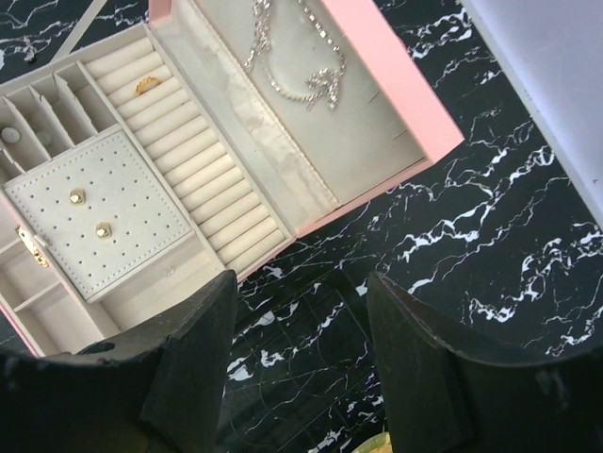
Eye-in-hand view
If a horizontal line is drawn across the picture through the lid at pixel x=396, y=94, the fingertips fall below it.
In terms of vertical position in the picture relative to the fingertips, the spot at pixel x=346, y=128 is further up.
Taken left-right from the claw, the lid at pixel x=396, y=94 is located 4.5 cm to the right.
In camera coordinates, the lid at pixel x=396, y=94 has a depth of 17.3 cm.
